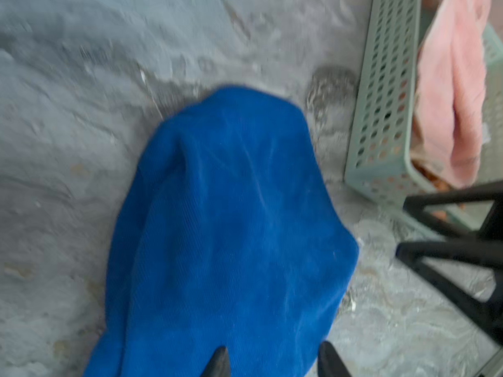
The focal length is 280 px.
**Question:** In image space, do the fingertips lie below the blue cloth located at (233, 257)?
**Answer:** Yes.

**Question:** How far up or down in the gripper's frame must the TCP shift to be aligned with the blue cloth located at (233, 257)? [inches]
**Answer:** In the end effector's frame, the vertical correction needed to align with the blue cloth located at (233, 257) is 1 in down.

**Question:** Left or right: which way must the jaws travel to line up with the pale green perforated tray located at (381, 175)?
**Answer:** Right, judging by the image.

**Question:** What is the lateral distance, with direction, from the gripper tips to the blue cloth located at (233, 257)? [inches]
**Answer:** 1 in to the left to line up with the blue cloth located at (233, 257).

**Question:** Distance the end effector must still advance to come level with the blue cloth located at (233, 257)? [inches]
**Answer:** About 3 in, forward only.

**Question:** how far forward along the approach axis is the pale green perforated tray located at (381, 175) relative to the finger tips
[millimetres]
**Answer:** 192 mm forward.

